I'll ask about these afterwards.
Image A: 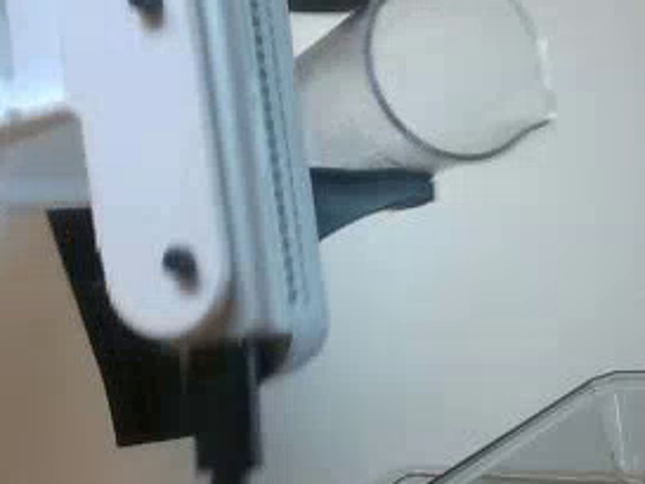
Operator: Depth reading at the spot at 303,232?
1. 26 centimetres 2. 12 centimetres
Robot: 1.
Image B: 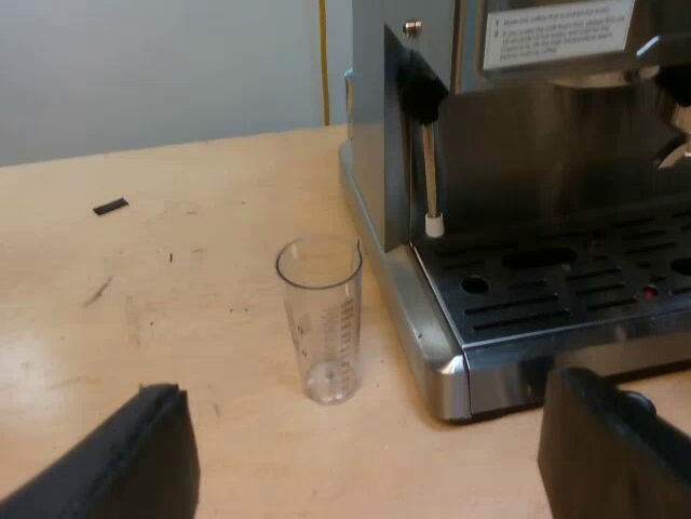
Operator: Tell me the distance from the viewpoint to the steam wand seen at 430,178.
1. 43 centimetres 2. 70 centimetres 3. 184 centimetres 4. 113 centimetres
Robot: 1.
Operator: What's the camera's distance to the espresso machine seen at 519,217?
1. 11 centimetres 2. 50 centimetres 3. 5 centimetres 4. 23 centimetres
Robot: 2.
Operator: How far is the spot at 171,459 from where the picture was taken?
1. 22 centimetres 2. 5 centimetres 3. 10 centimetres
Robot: 3.
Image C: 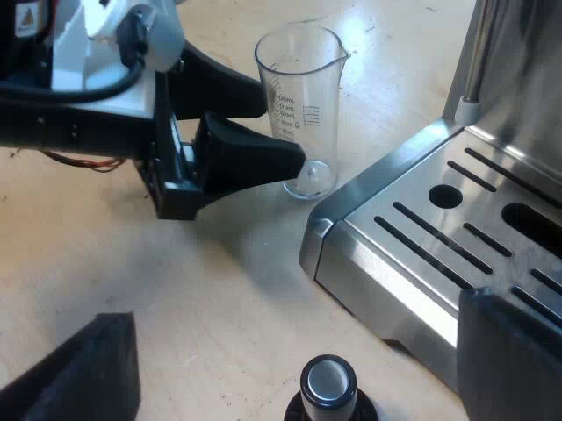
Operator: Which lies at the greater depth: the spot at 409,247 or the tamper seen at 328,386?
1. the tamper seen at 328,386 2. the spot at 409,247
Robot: 2.
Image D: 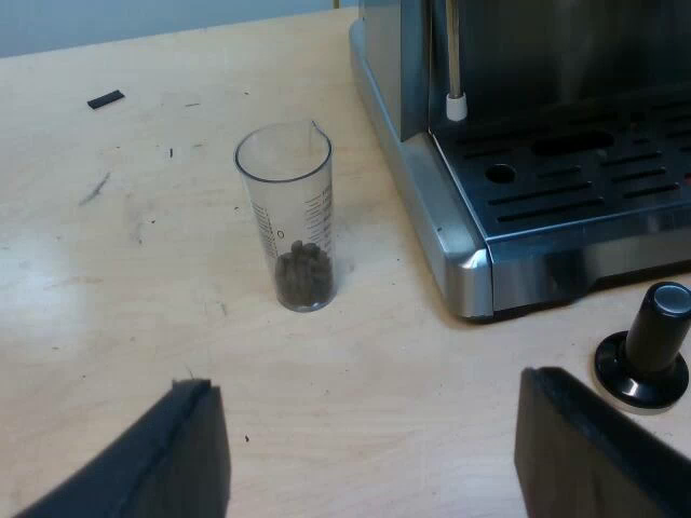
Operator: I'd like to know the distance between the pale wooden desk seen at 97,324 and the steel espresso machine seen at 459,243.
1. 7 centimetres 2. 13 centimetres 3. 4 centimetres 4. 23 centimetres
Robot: 4.
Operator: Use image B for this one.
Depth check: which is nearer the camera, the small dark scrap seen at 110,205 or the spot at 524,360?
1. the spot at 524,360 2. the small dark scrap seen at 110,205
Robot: 1.
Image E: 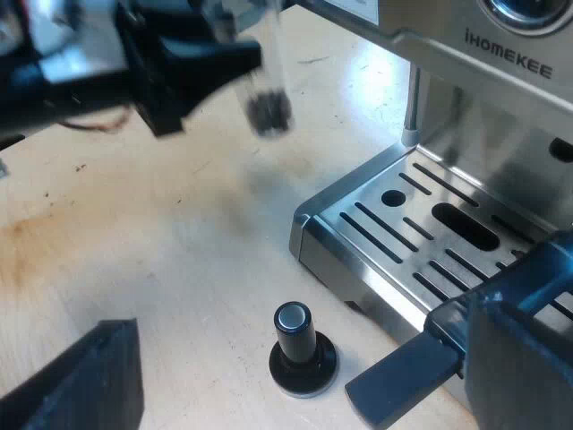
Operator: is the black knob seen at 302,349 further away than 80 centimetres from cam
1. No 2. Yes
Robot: 1.
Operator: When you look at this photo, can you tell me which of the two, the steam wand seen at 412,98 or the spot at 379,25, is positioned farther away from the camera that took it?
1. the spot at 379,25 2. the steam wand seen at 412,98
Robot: 2.
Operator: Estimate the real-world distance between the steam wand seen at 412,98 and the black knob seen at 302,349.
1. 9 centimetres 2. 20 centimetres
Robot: 2.
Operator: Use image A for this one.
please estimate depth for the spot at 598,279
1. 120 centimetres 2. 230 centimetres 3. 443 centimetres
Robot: 1.
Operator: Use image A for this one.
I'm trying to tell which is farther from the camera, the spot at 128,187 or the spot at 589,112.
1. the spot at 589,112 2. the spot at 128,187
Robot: 1.
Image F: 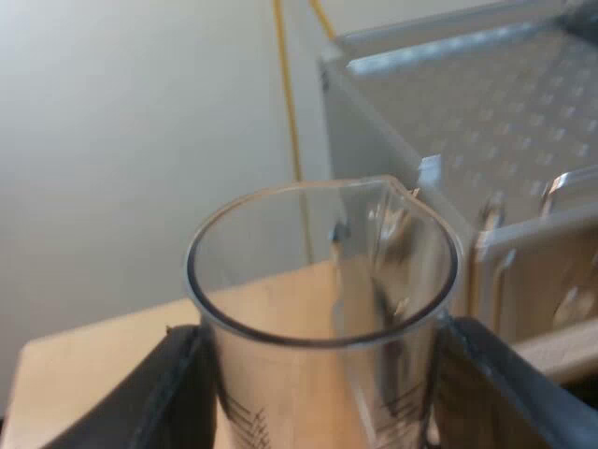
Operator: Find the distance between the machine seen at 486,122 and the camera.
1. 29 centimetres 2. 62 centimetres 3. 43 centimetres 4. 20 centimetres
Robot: 1.
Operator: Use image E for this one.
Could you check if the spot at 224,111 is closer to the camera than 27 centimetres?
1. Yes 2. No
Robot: 2.
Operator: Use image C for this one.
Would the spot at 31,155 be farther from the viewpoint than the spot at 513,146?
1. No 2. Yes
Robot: 2.
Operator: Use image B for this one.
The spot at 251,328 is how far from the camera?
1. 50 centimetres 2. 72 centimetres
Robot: 1.
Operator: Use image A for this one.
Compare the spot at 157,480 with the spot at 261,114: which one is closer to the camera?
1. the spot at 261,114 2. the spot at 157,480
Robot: 1.
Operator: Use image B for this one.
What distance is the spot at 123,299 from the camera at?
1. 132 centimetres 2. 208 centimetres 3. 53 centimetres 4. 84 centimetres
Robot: 3.
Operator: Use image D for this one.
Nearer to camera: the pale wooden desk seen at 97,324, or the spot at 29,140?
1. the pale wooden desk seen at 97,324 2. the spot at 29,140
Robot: 1.
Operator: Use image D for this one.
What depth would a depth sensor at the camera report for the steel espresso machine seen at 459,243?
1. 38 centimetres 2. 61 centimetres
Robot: 1.
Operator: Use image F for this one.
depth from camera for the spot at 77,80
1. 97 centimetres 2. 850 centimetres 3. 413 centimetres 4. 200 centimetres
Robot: 1.
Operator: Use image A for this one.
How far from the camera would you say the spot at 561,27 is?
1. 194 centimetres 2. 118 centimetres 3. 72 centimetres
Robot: 2.
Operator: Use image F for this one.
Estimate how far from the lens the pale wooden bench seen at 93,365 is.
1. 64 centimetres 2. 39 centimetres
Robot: 1.
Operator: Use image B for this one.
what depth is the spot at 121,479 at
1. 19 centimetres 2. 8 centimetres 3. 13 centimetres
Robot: 2.
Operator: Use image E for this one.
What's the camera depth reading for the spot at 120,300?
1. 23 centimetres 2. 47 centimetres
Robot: 2.
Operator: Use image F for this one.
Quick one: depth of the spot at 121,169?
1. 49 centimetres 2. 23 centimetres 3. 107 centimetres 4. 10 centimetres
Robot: 3.
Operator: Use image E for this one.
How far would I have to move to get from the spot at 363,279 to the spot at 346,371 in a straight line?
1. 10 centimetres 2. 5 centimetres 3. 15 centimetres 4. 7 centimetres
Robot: 4.
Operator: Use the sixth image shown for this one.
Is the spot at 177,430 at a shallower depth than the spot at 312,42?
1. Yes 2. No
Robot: 1.
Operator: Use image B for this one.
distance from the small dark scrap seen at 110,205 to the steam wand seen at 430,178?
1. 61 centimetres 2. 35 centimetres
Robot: 2.
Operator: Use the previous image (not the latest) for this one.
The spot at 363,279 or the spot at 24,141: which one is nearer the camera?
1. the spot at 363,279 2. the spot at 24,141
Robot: 1.
